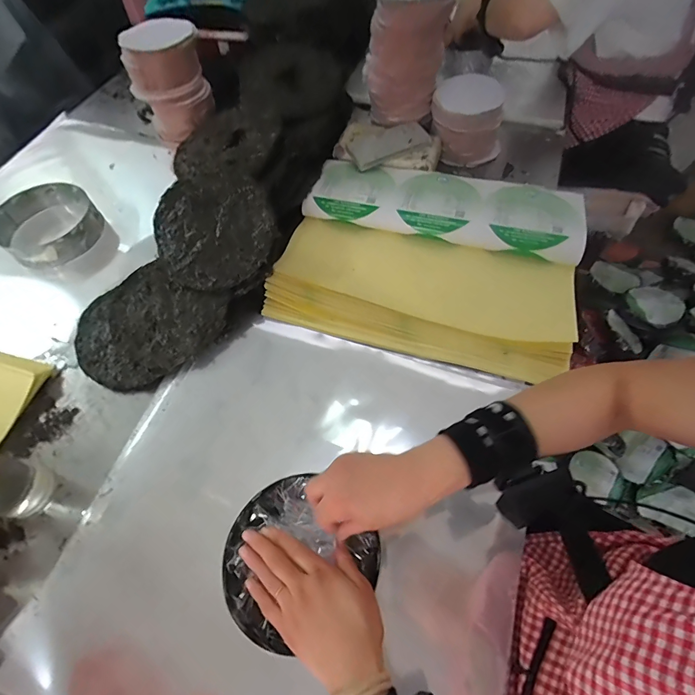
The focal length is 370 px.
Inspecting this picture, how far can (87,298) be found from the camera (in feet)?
2.208

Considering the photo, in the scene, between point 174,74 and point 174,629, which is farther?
point 174,74

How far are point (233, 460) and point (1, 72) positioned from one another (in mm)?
1653

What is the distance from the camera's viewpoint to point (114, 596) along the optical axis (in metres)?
0.458

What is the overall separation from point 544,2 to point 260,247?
0.584 meters

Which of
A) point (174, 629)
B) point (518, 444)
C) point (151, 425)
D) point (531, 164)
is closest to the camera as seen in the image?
point (518, 444)

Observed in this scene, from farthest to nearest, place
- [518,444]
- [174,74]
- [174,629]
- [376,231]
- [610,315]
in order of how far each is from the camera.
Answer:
[610,315] > [174,74] > [376,231] > [174,629] > [518,444]

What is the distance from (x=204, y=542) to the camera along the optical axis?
51.2 cm

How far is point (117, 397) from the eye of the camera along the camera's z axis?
0.585 metres

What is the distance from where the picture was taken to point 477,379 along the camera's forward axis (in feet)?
1.823

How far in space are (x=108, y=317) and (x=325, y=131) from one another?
545 millimetres

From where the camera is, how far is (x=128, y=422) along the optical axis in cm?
56.6

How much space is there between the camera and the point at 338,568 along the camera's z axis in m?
0.389

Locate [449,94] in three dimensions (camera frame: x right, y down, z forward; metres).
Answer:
(0.223, -0.552, 0.818)

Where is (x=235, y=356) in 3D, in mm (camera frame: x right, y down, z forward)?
(-178, 14, 595)

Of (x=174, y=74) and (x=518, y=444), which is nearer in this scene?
(x=518, y=444)

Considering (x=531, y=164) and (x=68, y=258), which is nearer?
(x=68, y=258)

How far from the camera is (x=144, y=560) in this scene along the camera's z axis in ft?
1.594

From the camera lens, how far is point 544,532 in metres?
0.489

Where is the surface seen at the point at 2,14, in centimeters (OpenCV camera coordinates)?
(-114.6, -110.7, 124.3)

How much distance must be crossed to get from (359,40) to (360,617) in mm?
1173

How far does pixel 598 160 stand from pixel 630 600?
1022 millimetres

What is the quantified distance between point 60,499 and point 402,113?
0.883 m
